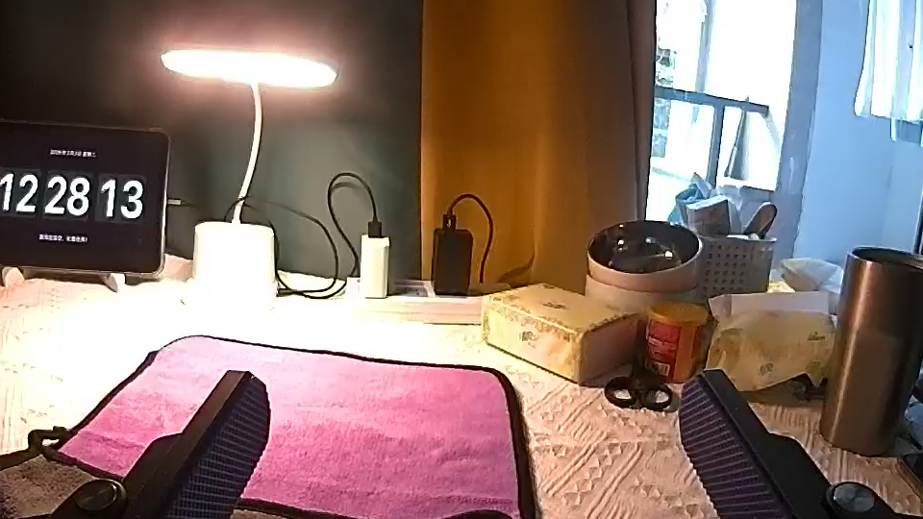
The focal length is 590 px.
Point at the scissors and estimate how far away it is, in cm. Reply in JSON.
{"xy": [638, 390], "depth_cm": 47.4}
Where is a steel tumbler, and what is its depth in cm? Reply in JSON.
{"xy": [890, 300], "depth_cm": 34.2}
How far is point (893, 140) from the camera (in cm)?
177.4
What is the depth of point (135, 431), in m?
0.32
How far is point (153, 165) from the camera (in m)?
0.62
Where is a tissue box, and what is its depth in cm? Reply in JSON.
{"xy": [580, 338], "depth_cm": 48.3}
